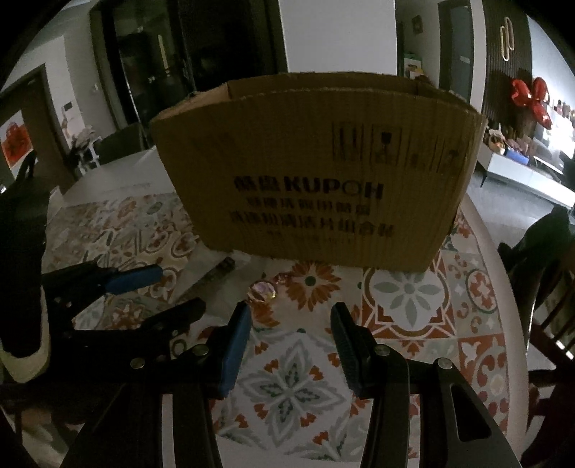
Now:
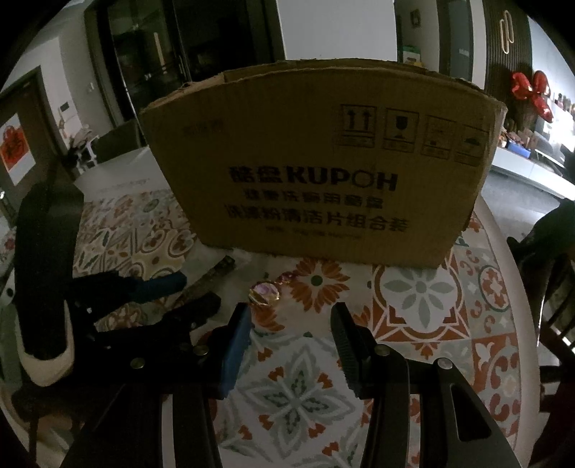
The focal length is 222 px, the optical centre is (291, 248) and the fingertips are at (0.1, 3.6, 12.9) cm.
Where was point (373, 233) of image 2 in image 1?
[363, 238]
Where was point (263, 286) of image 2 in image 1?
[260, 285]
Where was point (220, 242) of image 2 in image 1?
[223, 244]
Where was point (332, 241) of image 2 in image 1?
[326, 245]
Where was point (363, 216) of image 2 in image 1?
[353, 221]
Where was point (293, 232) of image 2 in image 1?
[290, 236]
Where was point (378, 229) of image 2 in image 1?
[367, 234]
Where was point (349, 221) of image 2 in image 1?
[340, 226]
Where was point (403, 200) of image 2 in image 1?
[389, 208]
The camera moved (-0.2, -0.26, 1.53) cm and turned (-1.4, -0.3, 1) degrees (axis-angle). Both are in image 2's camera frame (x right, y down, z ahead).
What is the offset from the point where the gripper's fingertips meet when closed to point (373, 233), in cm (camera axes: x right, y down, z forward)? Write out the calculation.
Same point in image 1: (363, 238)
Lens distortion: small
With the camera's turn undone = (363, 238) rotated by (1.4, 0.3, -1) degrees = (364, 231)
Parallax in x = 364 - 373 = -9 px, too small to triangulate
Estimated depth ≈ 15.0 cm
Right of the camera ≈ 5.8 cm
Down from the camera ≈ -1.1 cm
From the fingertips = (right, down, depth) - fingertips = (5.8, -1.1, 15.0) - (0.1, 3.6, 12.9) = (5.7, -4.7, 2.1) cm
Is that point where the fingertips would close? no
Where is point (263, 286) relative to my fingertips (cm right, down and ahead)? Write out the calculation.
Same point in image 1: (260, 285)
Lens distortion: small
With the camera's turn undone = (260, 285) rotated by (1.4, 0.3, -1) degrees = (262, 280)
Parallax in y = 280 - 286 = -6 px, too small to triangulate
Estimated depth ≈ 16.5 cm
Right of the camera = (x - centre x) · depth / focal length = (263 - 291) · 16.5 / 222 = -2.1 cm
Down from the camera = (y - centre y) · depth / focal length = (286 - 248) · 16.5 / 222 = 2.8 cm
From the fingertips = (right, down, depth) - fingertips = (-2.1, 2.8, 16.5) - (0.1, 3.6, 12.9) = (-2.2, -0.8, 3.6) cm
Is that point where the fingertips would close? no
